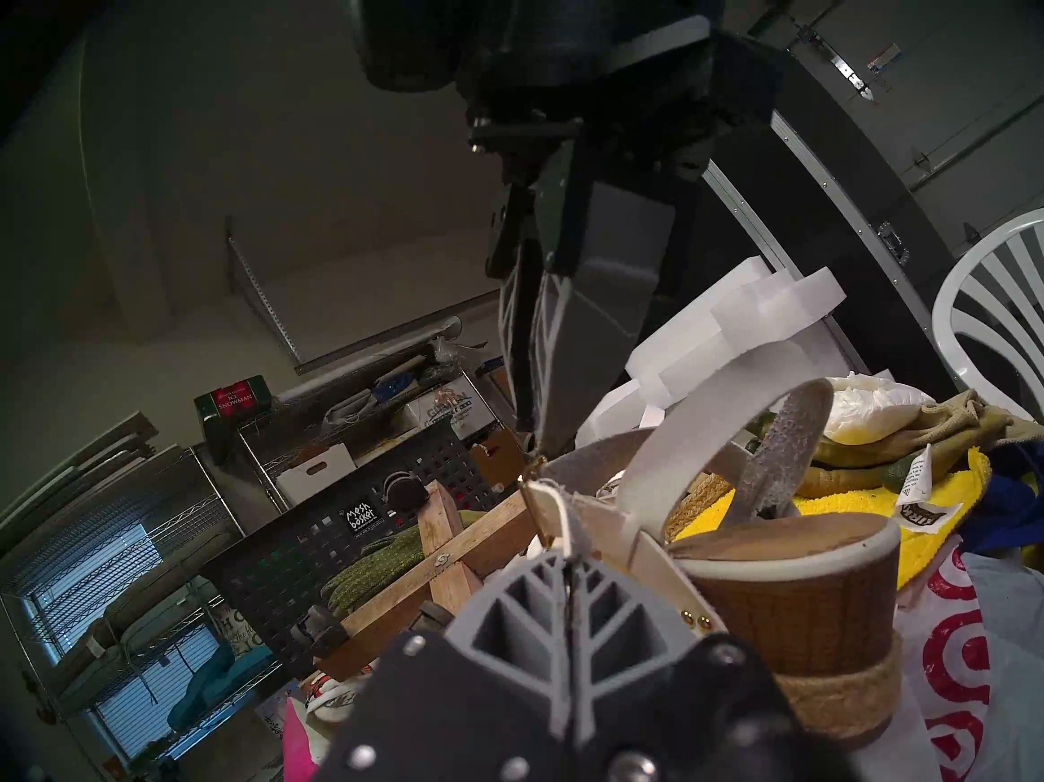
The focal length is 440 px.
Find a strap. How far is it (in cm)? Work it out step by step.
Pixel: (736, 393)
Edges: (627, 513), (793, 343)
Span in pixels = sqrt((793 - 627)^2 + (513 - 343)^2) = 238 px
True span ≈ 7.6 cm
Distance from the camera = focal length * true span / span in pixels = 440 * 7.6 / 238 = 14.1 cm
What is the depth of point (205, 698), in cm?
146.6
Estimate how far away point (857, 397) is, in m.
0.249
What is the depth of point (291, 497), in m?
1.817
